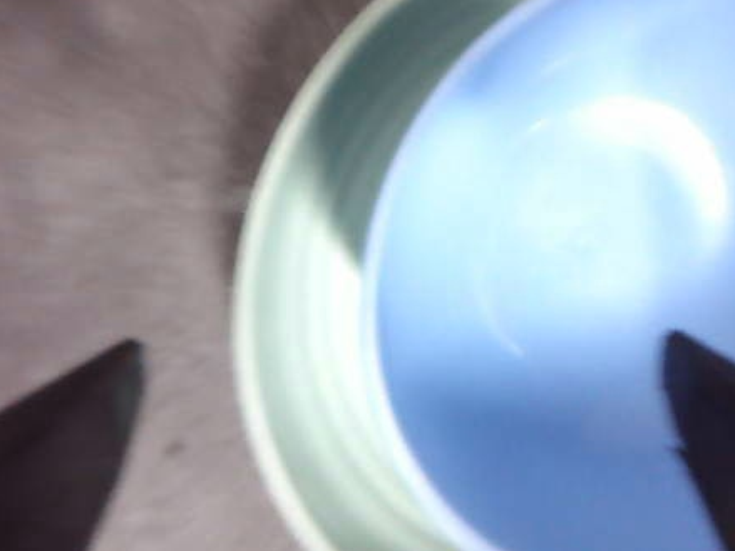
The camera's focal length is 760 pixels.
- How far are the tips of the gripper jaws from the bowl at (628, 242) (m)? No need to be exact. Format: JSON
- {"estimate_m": 0.10}
